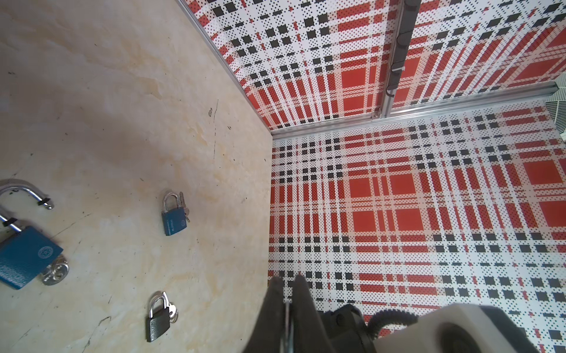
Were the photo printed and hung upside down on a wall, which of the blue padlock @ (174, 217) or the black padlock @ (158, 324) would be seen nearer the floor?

the blue padlock

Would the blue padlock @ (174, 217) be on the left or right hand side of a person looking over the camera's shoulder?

left

